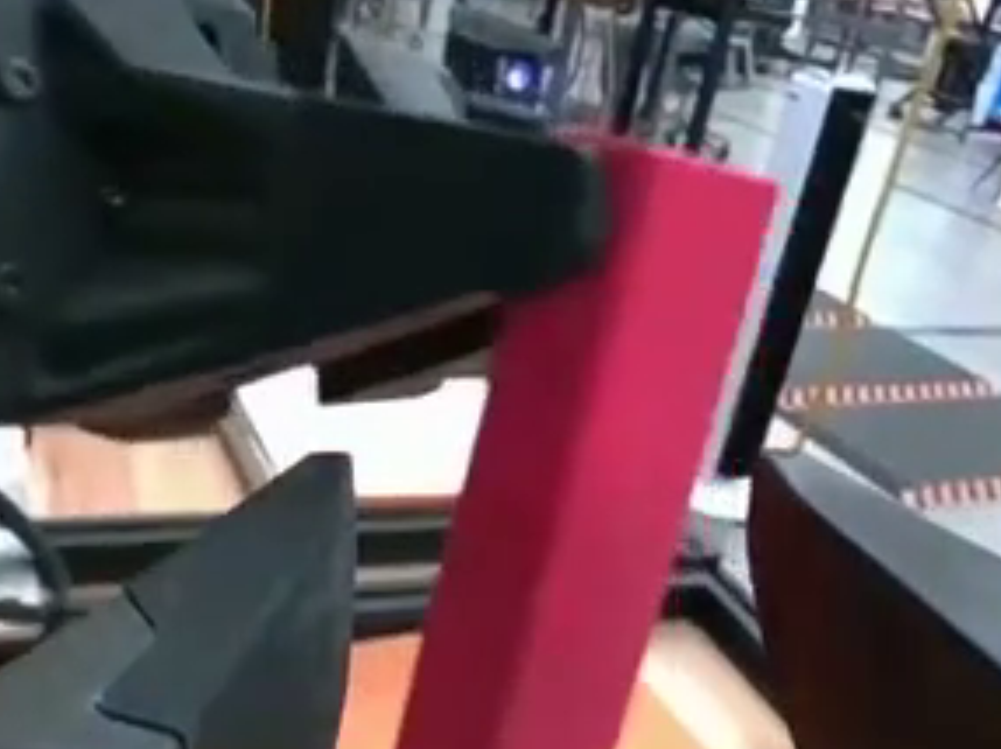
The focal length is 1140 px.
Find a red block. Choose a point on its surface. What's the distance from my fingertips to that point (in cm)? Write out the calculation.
Where the fingertips would meet: pixel (552, 505), depth: about 10.9 cm
Red block: pixel (614, 351), depth: about 11.9 cm
Ahead = object depth - fingertip depth = 11.9 - 10.9 = 1.0 cm
Right of the fingertips: about 0.8 cm
Down from the fingertips: about -1.4 cm
Distance = sqrt(ahead^2 + right^2 + down^2) = sqrt(1.0^2 + 0.8^2 + (-1.4)^2) = 1.9 cm
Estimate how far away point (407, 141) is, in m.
0.123
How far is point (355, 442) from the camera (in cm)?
56.4
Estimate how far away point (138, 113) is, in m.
0.137
